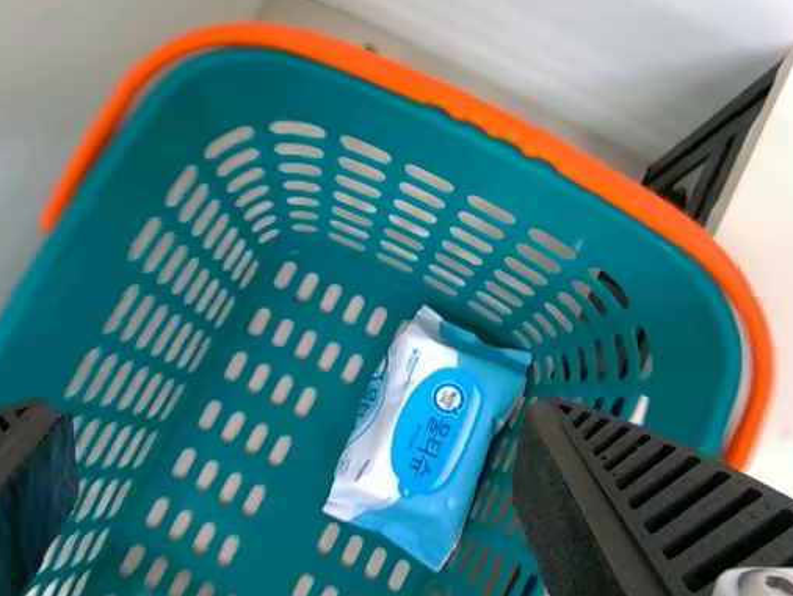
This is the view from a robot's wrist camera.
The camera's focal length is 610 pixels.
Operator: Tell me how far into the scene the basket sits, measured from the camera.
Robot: 25.9 cm.
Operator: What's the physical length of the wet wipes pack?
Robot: 14.0 cm.
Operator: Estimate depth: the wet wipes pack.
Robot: 36.6 cm.
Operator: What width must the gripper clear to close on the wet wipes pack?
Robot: 8.4 cm.
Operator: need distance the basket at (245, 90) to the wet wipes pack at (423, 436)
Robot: 21.3 cm.
